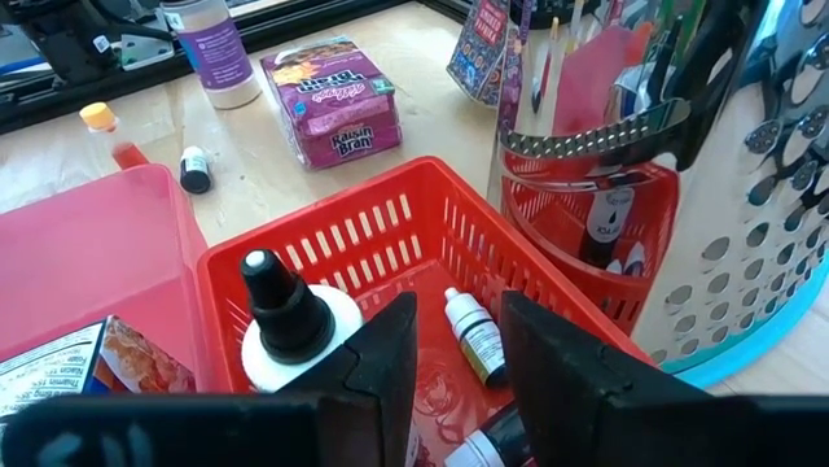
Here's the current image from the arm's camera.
To swap the small dropper bottle at (473, 334) and the black-capped white bottle at (288, 318), which way should someone at the camera slide the small dropper bottle at (473, 334), right or left?
Answer: Left.
If a grayscale depth render shows close things white and distant things black, which would be whiter, the black-capped white bottle at (288, 318) or the small dropper bottle at (473, 334)?
Answer: The black-capped white bottle.
Measuring how far the small dropper bottle at (473, 334) is from the black-capped white bottle at (288, 318), with the tape's end hooked on the black-capped white bottle at (288, 318), which way does the tape run across the photo: right or left?
Answer: Right.
